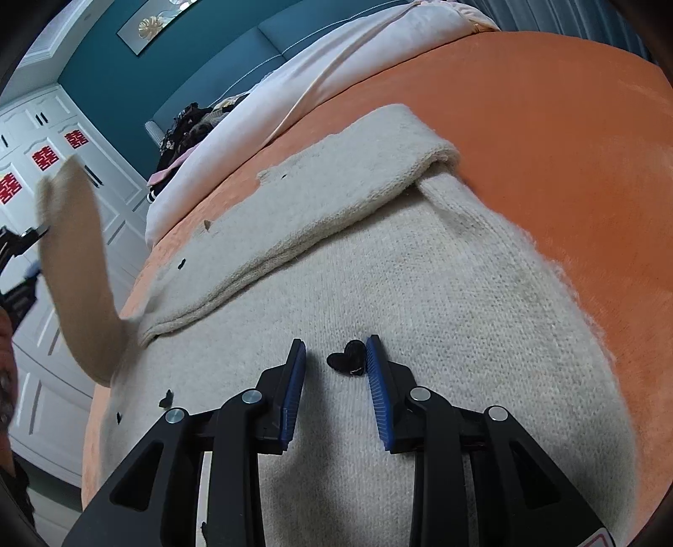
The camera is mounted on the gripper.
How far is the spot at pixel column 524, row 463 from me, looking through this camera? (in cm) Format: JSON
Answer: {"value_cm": 4.3}
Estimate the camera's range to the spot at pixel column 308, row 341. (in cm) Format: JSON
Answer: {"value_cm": 13.0}
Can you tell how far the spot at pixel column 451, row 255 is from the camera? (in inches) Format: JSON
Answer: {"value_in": 4.4}
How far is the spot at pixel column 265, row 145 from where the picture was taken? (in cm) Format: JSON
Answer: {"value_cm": 69.6}
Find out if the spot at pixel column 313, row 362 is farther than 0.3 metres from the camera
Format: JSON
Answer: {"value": false}
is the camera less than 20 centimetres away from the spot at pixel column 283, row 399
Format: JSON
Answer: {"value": true}
